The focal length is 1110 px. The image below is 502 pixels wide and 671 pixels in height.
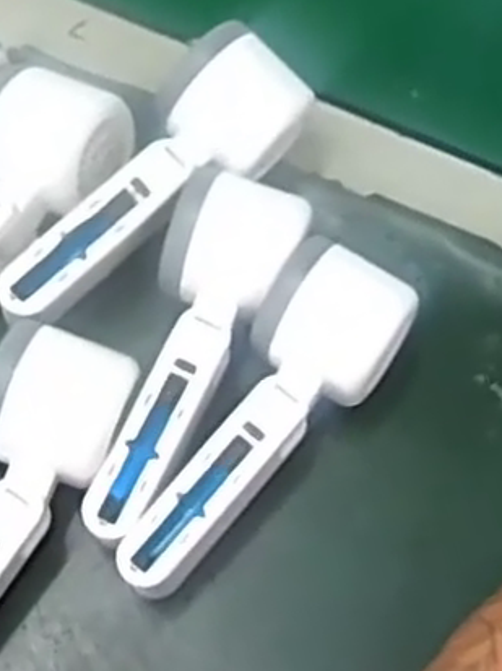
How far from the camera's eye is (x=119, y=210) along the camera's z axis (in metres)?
0.479

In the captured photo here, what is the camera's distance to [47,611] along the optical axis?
1.505 ft

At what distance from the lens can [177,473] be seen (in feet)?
1.449

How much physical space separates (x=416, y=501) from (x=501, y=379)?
0.068 meters

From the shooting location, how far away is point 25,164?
1.611 ft

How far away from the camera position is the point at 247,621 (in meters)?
0.457

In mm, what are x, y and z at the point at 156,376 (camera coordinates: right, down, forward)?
(-38, 17, 454)

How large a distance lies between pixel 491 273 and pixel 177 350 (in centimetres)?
15.3

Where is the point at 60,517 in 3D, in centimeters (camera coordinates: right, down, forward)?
(-8.0, 7.7, 46.7)

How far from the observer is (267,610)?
45.9 centimetres

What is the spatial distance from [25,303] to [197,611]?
14.7 centimetres

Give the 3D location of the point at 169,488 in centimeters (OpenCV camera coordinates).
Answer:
(-3.2, 6.1, 43.9)

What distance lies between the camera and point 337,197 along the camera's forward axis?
52.6 centimetres

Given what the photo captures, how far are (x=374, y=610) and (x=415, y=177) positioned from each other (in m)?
0.207

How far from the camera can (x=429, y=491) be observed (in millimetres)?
479

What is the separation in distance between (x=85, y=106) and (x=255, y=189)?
0.084 meters

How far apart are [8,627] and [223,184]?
0.205 m

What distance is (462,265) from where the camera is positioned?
50.9cm

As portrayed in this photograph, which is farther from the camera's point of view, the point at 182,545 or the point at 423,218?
the point at 423,218
